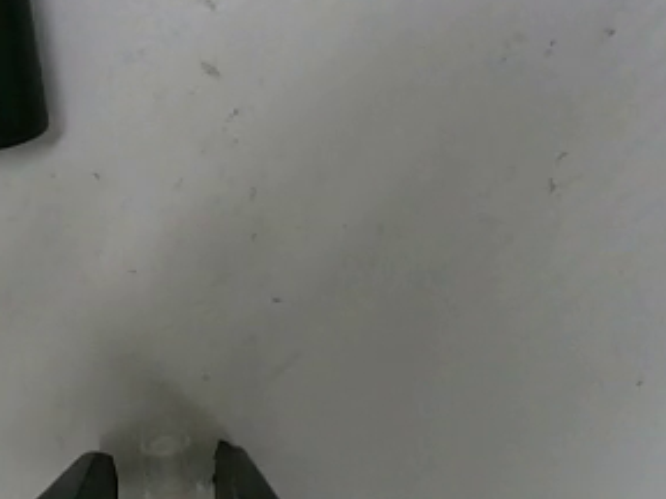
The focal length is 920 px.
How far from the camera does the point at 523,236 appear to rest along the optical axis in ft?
0.430

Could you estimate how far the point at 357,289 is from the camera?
13.4 centimetres

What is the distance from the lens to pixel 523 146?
126 mm

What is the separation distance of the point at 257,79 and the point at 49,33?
2.8 centimetres

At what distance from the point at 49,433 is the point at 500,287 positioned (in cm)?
7.4

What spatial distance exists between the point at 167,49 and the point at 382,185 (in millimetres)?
34

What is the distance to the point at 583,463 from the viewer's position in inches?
5.72

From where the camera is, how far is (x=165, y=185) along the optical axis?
0.127 metres

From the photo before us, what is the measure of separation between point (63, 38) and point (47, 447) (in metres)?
0.066

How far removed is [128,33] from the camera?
11.9 centimetres

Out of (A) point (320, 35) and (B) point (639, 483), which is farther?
(B) point (639, 483)

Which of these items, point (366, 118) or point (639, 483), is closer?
point (366, 118)

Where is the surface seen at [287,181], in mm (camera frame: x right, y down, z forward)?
(-6, -9, 127)

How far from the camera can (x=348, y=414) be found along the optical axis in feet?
0.465

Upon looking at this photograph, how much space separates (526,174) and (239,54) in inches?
1.62

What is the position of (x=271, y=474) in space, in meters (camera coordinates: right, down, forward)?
(-0.010, 0.037, 0.146)

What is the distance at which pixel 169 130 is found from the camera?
0.408 feet

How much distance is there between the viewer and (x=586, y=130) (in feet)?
0.412

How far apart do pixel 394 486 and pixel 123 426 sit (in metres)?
0.045

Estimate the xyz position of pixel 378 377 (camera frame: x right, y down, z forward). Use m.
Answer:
(0.007, 0.019, 0.139)

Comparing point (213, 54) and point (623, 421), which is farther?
point (623, 421)
